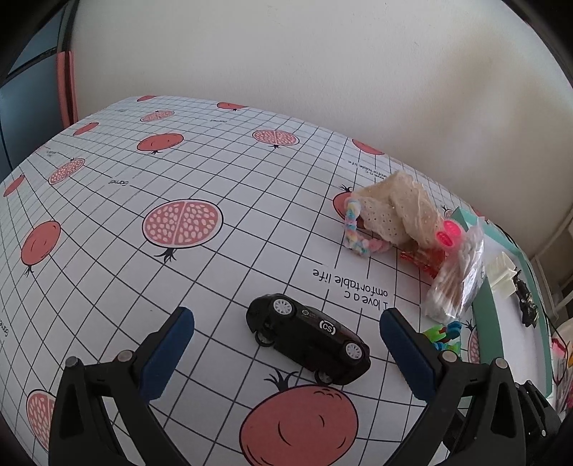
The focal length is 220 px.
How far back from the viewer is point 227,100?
0.446 metres

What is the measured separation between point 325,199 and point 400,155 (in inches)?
12.27

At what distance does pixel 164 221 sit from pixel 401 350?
19.0cm

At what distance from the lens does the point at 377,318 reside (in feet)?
0.490

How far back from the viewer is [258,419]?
0.094 m

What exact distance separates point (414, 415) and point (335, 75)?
524 millimetres

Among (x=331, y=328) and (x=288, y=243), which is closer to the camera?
(x=331, y=328)

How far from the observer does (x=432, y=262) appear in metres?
0.174

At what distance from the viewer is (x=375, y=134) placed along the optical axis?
1.305 feet

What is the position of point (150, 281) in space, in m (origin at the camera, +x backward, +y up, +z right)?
(-0.132, -0.025, -0.095)

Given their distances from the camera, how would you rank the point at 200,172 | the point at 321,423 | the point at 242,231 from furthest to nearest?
the point at 200,172
the point at 242,231
the point at 321,423

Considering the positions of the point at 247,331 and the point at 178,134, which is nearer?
the point at 247,331

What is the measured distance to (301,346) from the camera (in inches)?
4.30

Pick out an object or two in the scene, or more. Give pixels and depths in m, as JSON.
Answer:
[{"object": "tablecloth", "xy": [150, 272], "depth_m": 0.136}, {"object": "black toy car", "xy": [308, 338], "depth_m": 0.106}]

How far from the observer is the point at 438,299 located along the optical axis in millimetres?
138

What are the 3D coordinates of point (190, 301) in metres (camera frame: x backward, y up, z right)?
(-0.131, -0.036, -0.063)

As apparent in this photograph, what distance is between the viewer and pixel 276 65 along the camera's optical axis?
357 mm

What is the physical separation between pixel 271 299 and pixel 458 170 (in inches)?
19.99
